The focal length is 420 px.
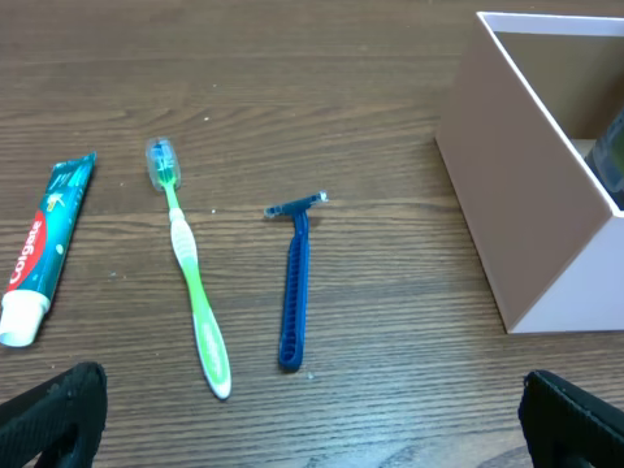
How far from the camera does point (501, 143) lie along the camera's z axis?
0.25 m

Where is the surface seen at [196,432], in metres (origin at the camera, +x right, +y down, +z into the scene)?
(-0.054, 0.093, 0.196)

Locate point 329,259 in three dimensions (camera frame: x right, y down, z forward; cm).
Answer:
(1.1, 1.6, 26.6)

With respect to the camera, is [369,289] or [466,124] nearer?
[369,289]

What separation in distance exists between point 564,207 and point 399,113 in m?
0.21

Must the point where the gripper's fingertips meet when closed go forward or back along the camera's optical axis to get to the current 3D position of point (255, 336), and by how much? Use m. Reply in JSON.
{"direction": "forward", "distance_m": 0.135}

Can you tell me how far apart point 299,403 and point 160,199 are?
0.552 feet

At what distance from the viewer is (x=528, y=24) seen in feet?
0.90

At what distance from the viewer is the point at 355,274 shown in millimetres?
259

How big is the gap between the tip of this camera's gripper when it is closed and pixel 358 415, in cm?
12.4

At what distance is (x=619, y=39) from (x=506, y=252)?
179 millimetres

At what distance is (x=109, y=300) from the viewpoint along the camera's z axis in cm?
23.9

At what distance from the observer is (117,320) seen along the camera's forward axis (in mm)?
232

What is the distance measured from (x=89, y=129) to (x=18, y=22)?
0.22 meters

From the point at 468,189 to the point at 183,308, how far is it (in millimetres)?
201

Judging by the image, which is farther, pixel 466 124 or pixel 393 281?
pixel 466 124

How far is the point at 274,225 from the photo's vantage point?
0.28 m

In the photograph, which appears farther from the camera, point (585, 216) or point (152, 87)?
point (152, 87)

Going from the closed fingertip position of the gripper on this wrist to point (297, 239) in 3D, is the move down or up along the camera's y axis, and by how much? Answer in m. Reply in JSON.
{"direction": "up", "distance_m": 0.030}

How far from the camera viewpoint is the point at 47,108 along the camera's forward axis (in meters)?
0.35

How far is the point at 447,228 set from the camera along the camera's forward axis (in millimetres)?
287

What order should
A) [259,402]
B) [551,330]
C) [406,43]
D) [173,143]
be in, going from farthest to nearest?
1. [406,43]
2. [173,143]
3. [551,330]
4. [259,402]

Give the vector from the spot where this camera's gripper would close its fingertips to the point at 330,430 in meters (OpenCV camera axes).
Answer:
(0.008, 0.059, 0.104)

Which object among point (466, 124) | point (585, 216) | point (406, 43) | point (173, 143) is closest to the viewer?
point (585, 216)

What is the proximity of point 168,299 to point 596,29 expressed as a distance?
1.068ft

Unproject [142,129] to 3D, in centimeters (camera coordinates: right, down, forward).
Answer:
(-13.7, -8.4, 34.2)

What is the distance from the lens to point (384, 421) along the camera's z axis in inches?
7.99
